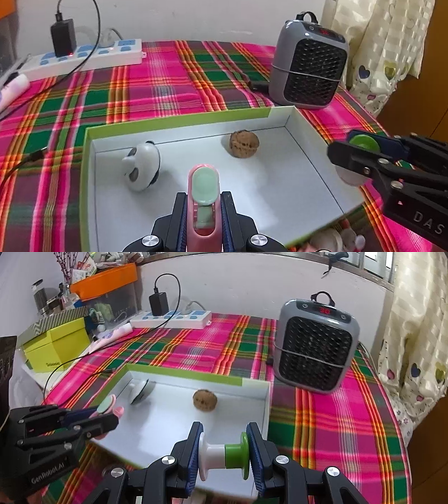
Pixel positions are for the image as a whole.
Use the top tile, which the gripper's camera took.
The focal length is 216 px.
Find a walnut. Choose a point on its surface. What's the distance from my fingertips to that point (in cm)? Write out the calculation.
Where the fingertips would meet: at (202, 199), depth ≈ 13.1 cm
Walnut: at (243, 143), depth ≈ 21.3 cm
Forward = object depth - fingertip depth = 21.3 - 13.1 = 8.2 cm
Right of the fingertips ≈ 4.1 cm
Down from the fingertips ≈ -3.4 cm
Straight-line distance = sqrt(forward^2 + right^2 + down^2) = sqrt(8.2^2 + 4.1^2 + (-3.4)^2) = 9.8 cm
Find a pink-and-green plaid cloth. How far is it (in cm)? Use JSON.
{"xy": [139, 95], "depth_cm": 28.9}
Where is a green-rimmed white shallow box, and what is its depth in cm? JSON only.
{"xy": [308, 185], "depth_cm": 21.1}
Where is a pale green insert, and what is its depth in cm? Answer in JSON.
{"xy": [203, 203], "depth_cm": 10.5}
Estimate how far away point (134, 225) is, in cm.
16.2
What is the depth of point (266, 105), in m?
0.306
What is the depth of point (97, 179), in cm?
18.6
